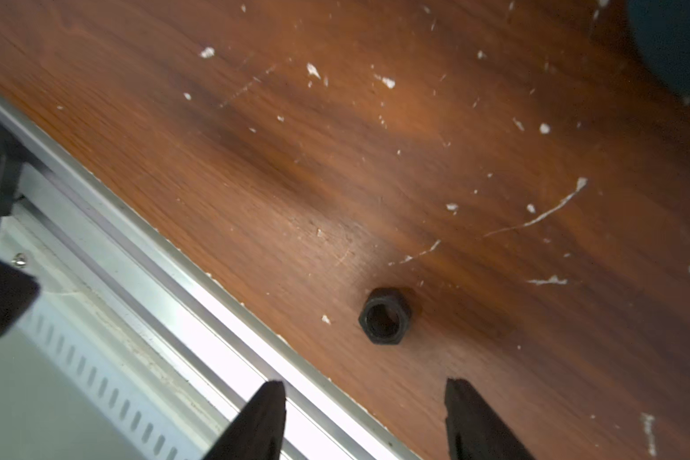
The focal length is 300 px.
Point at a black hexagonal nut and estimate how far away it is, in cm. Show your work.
Location: (384, 316)
Opposite edges: (361, 311), (411, 321)
Size in pixels = √((411 − 361)² + (321 − 311)²) = 51 px
Real size ≈ 2.2 cm
Distance from the camera = focal length × real size / size in pixels = 300 × 2.2 / 51 = 12.9 cm
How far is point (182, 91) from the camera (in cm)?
16.2
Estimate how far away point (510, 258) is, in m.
0.124
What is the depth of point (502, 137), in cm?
12.1
